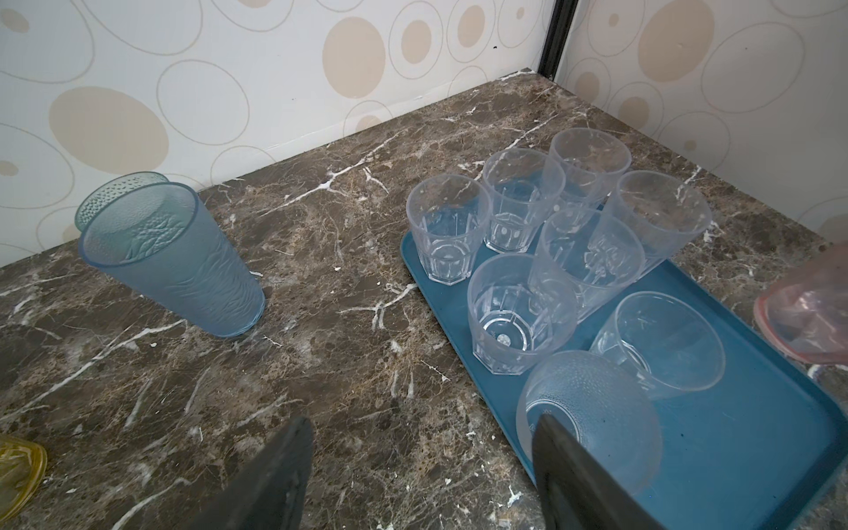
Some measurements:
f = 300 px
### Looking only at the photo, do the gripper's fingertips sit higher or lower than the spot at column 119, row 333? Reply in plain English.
In the photo, the gripper's fingertips appear lower than the spot at column 119, row 333.

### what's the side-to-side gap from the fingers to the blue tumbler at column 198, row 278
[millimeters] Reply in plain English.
Centering the tool tip on the blue tumbler at column 198, row 278 calls for a sideways translation of 185 mm left.

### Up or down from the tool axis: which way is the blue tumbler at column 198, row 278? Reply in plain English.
In the tool frame, the vertical direction toward the blue tumbler at column 198, row 278 is down.

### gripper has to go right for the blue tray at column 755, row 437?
yes

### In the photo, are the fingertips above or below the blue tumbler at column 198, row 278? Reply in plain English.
In the photo, the fingertips are below the blue tumbler at column 198, row 278.

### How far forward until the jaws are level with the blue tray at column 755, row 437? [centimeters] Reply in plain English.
The axial distance from the jaws to the blue tray at column 755, row 437 is 10.3 cm.

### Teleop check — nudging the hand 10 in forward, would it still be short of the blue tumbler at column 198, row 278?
no

